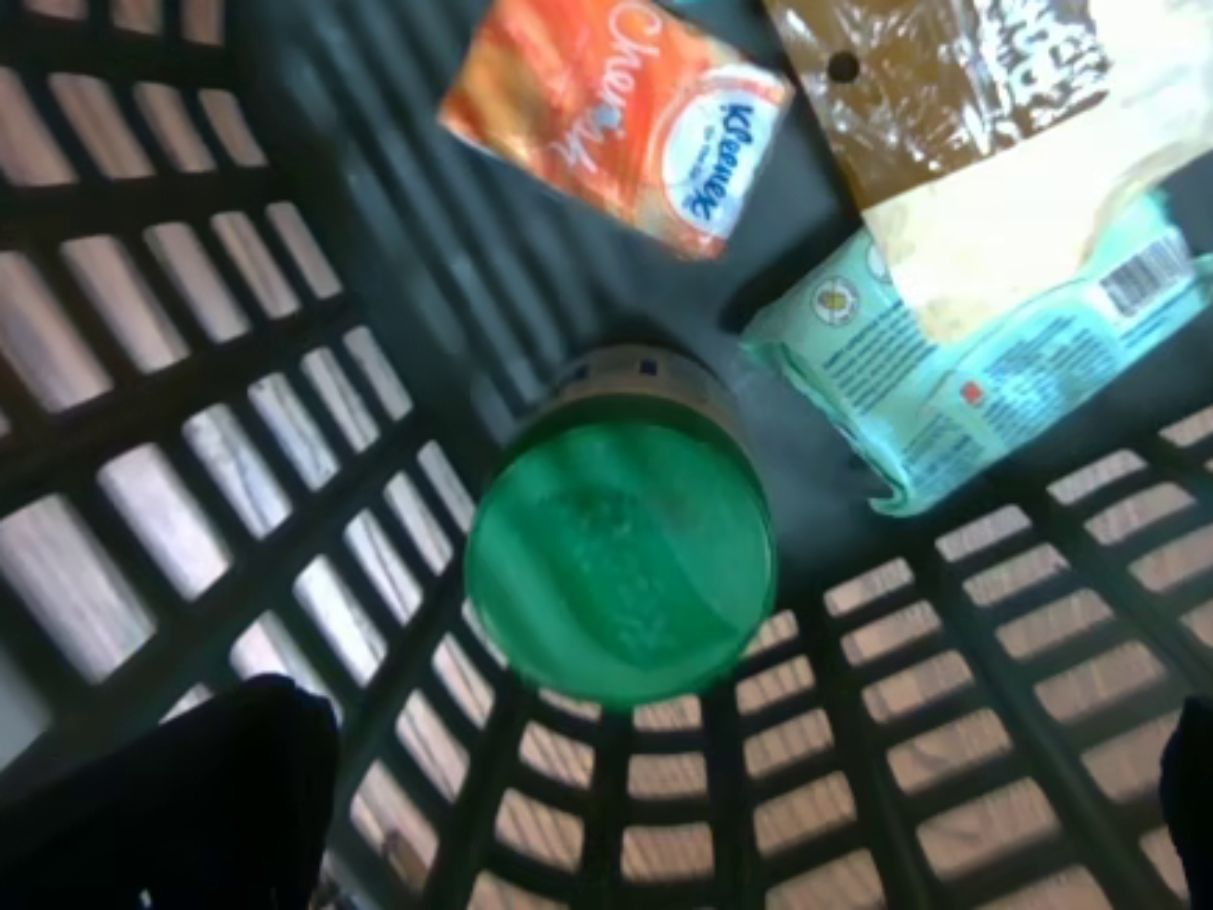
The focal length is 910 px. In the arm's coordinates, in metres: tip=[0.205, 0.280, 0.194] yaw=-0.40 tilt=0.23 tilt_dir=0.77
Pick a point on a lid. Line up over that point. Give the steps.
Lid: at (621, 535)
Where the gripper would land: (698, 491)
Error right in the image: about -0.014 m
Error up in the image: about -0.008 m
Image right, in the arm's axes = (cos(yaw), sin(yaw)) = (cos(-0.40), sin(-0.40)) = (0.921, -0.389)
Image up, in the arm's axes = (-sin(yaw), cos(yaw)) = (0.389, 0.921)
Move = error right * image right + error up * image up = -0.014 * (0.921, -0.389) + (-0.008) * (0.389, 0.921) = (-0.016, -0.002) m
Target = tip + move = (0.205, 0.280) + (-0.016, -0.002) = (0.189, 0.278) m
Distance to move = sqrt((-0.016)^2 + (-0.002)^2) = 0.016 m
Lined up to begin with (within 0.02 m)? 0.016 < 0.02, so yes
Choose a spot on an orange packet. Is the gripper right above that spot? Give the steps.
Orange packet: at (605, 98)
Where the gripper would land: (698, 491)
Error right in the image: about -0.019 m
Error up in the image: about 0.075 m
Image right, in the arm's axes = (cos(yaw), sin(yaw)) = (cos(-0.40), sin(-0.40)) = (0.921, -0.389)
Image up, in the arm's axes = (-sin(yaw), cos(yaw)) = (0.389, 0.921)
Move = error right * image right + error up * image up = -0.019 * (0.921, -0.389) + 0.075 * (0.389, 0.921) = (0.012, 0.076) m
Target = tip + move = (0.205, 0.280) + (0.012, 0.076) = (0.217, 0.356) m
Distance to move = sqrt(0.012^2 + 0.076^2) = 0.077 m
Lined up (within 0.02 m)? 0.077 >= 0.02, so no
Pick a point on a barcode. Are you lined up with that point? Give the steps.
Barcode: at (1142, 282)
Where the gripper would land: (698, 491)
Error right in the image: about 0.119 m
Error up in the image: about 0.033 m
Image right, in the arm's axes = (cos(yaw), sin(yaw)) = (cos(-0.40), sin(-0.40)) = (0.921, -0.389)
Image up, in the arm's axes = (-sin(yaw), cos(yaw)) = (0.389, 0.921)
Move = error right * image right + error up * image up = 0.119 * (0.921, -0.389) + 0.033 * (0.389, 0.921) = (0.122, -0.016) m
Target = tip + move = (0.205, 0.280) + (0.122, -0.016) = (0.327, 0.264) m
Distance to move = sqrt(0.122^2 + (-0.016)^2) = 0.123 m
Lined up (within 0.02 m)? 0.123 >= 0.02, so no
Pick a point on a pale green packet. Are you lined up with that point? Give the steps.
Pale green packet: at (938, 407)
Where the gripper would land: (698, 491)
Error right in the image: about 0.065 m
Error up in the image: about 0.001 m
Image right, in the arm's axes = (cos(yaw), sin(yaw)) = (cos(-0.40), sin(-0.40)) = (0.921, -0.389)
Image up, in the arm's axes = (-sin(yaw), cos(yaw)) = (0.389, 0.921)
Move = error right * image right + error up * image up = 0.065 * (0.921, -0.389) + 0.001 * (0.389, 0.921) = (0.060, -0.024) m
Target = tip + move = (0.205, 0.280) + (0.060, -0.024) = (0.265, 0.256) m
Distance to move = sqrt(0.060^2 + (-0.024)^2) = 0.065 m
Lined up (within 0.02 m)? 0.065 >= 0.02, so no
